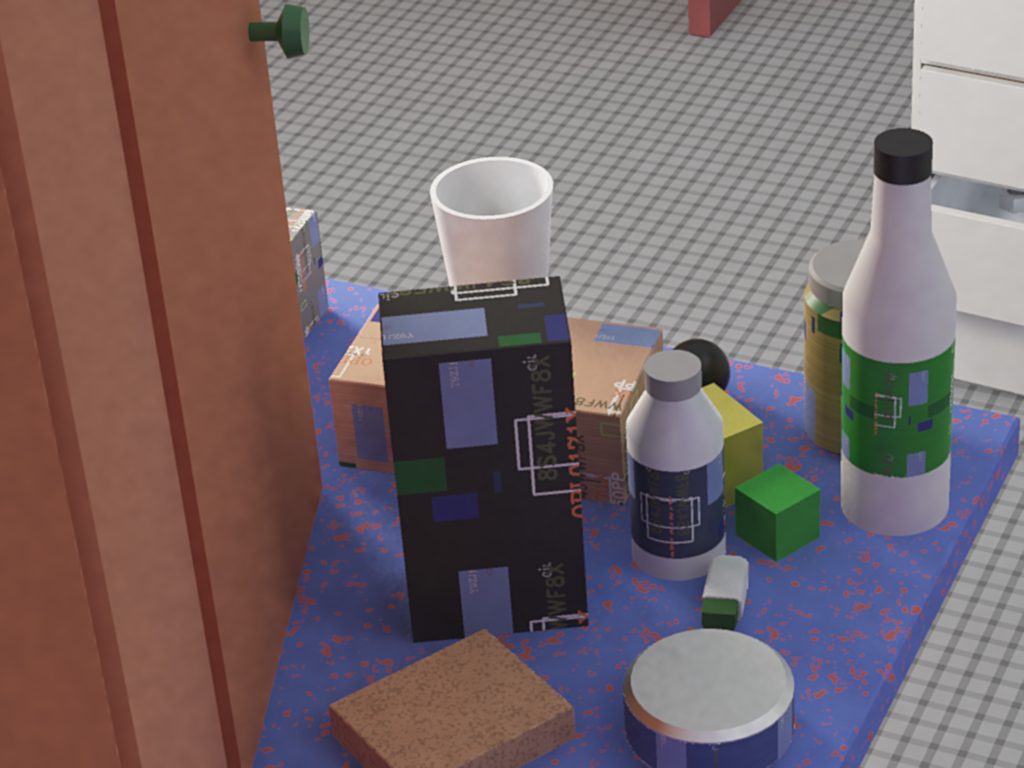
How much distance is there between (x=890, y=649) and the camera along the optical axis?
52.74 inches

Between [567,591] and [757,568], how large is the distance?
115 millimetres

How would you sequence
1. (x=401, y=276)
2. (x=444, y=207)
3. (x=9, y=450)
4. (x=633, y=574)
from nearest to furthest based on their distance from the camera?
(x=9, y=450), (x=633, y=574), (x=444, y=207), (x=401, y=276)

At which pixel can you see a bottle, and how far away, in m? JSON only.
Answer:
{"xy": [675, 471], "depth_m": 1.357}

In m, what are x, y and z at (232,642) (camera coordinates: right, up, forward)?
(-0.136, -0.125, 1.247)

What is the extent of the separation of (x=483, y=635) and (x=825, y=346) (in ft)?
0.87

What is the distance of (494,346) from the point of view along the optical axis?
126.8 cm

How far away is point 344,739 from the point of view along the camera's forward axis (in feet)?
4.26

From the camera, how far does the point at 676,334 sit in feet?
10.65

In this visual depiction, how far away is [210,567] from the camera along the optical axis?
1201mm

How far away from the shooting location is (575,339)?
148.8cm

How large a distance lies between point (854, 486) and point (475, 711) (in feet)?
0.87

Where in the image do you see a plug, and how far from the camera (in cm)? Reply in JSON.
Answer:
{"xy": [725, 592], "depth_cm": 136.0}

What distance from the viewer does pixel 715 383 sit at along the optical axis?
1.51 meters

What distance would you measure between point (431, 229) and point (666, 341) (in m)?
0.43

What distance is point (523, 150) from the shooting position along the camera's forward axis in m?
3.67

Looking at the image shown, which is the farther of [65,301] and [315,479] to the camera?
[315,479]

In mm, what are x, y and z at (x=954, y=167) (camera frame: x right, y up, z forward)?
(508, 249, 2951)

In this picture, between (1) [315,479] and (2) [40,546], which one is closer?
(2) [40,546]
